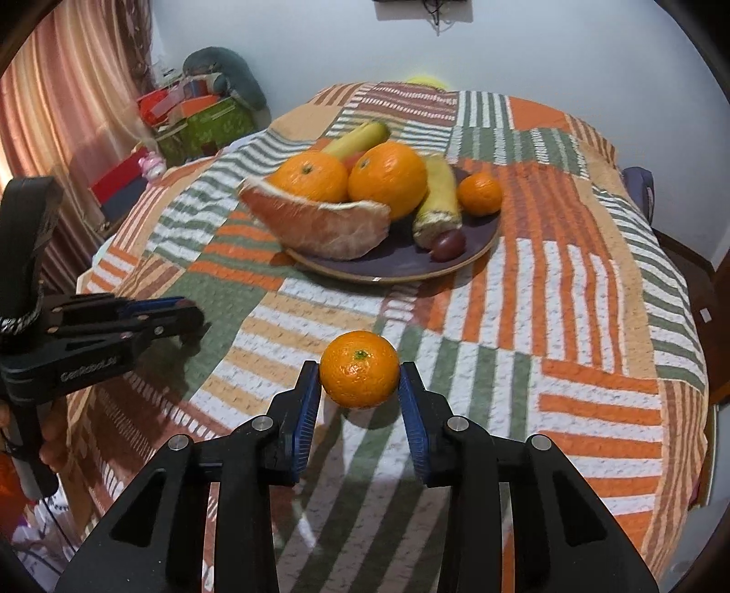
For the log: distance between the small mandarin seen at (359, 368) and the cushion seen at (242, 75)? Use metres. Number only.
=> 1.659
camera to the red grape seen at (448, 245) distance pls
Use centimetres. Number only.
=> 17.9
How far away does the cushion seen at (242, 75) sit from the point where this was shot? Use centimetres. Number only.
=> 103.7
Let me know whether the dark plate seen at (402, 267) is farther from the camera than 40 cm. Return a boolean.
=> False
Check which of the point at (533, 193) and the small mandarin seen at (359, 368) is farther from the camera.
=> point at (533, 193)
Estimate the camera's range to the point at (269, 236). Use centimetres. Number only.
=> 24.1
